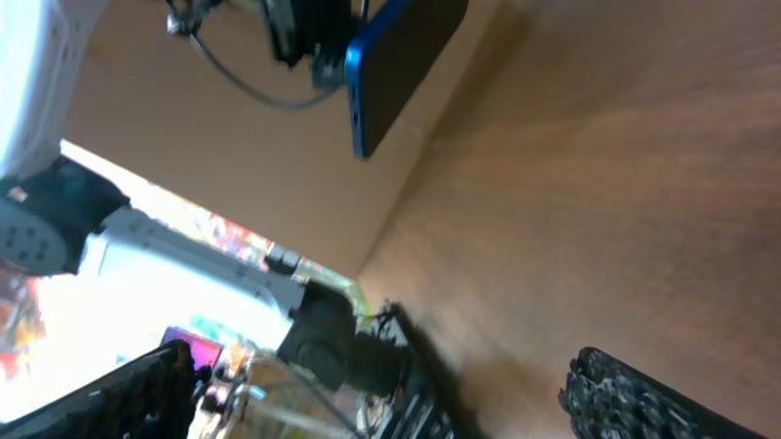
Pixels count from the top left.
| in-plane offset from the tool axis to the phone at pixel <394, 48> | 0.00 m right, 0.07 m up. |
